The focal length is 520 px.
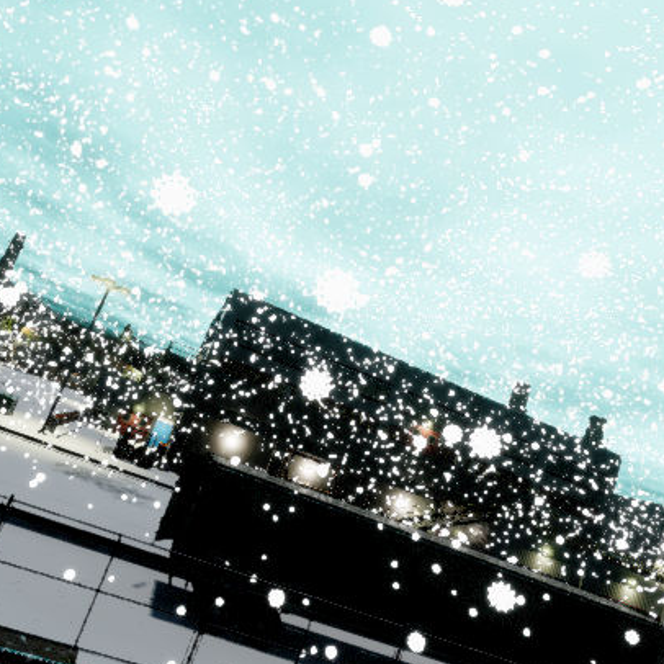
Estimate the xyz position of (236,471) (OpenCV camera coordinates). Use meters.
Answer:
(-2.59, 3.73, 13.70)

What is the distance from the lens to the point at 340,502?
1625 centimetres

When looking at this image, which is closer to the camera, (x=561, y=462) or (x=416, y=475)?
(x=416, y=475)

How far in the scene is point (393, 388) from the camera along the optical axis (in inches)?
1844

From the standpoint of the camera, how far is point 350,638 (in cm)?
1712

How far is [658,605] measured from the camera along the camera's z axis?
4329 cm

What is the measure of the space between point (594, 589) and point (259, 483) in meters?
38.7

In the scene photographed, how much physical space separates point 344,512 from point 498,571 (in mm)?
4907

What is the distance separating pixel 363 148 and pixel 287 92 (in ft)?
20.9

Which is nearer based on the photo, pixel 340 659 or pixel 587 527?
pixel 340 659

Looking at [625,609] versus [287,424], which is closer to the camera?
[625,609]

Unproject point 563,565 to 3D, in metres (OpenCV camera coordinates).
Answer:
(17.28, 17.69, 41.07)

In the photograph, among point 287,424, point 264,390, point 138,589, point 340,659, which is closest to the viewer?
point 138,589

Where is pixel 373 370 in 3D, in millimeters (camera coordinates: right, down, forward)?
(3470, 3464, 46678)

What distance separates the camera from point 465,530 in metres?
43.2

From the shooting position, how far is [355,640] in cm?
1716

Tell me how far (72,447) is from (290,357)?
64.1 ft

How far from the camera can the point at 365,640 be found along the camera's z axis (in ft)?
57.7

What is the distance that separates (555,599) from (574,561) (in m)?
29.9

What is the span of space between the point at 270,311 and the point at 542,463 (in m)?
29.2

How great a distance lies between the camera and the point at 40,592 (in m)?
11.4

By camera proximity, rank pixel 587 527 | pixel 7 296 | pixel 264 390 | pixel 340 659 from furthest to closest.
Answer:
pixel 587 527
pixel 264 390
pixel 340 659
pixel 7 296

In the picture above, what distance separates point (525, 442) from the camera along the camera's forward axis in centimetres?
5066
